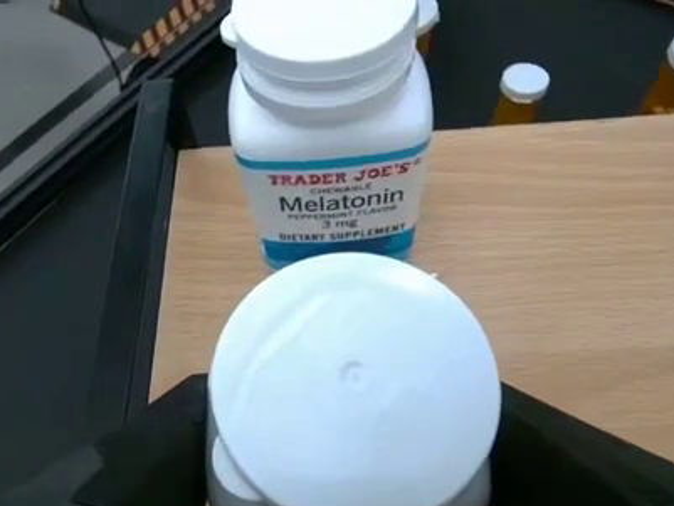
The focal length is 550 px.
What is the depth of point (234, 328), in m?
0.085
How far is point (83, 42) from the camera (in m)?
1.769
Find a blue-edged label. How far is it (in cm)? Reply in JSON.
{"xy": [337, 204], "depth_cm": 14.0}
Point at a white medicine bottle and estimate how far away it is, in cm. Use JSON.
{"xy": [328, 86], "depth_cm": 10.9}
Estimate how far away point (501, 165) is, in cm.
18.9
